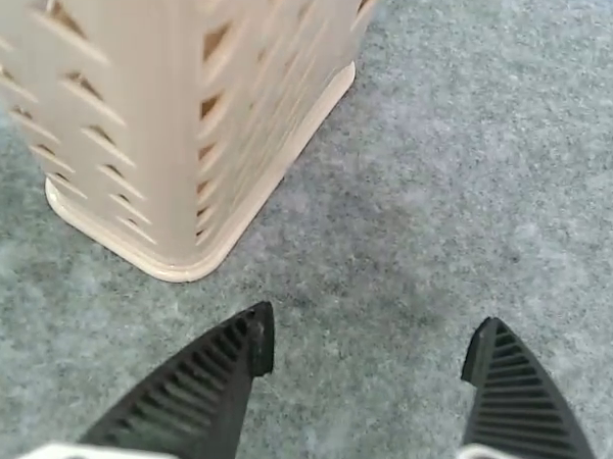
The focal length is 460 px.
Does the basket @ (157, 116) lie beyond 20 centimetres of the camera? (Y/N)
N
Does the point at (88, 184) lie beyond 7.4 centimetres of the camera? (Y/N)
Y
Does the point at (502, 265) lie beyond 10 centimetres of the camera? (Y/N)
Y
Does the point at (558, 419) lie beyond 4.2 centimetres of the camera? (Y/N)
Y
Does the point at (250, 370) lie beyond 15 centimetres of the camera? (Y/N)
N
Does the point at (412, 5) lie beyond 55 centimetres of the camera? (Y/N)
N
